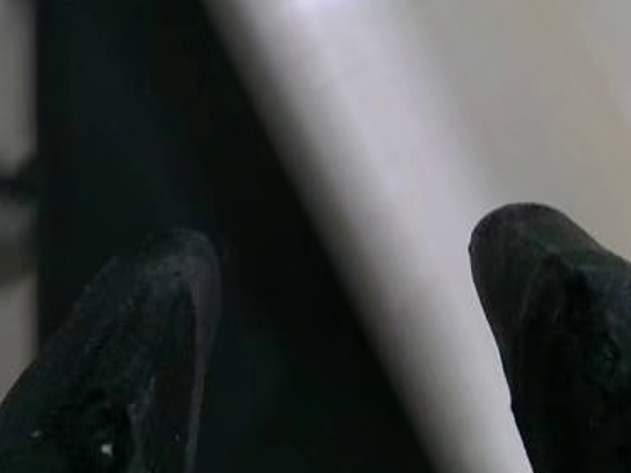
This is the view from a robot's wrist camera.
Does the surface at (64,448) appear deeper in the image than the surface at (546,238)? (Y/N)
N
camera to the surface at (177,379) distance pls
about 7.8 cm
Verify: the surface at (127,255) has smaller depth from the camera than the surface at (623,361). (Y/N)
N
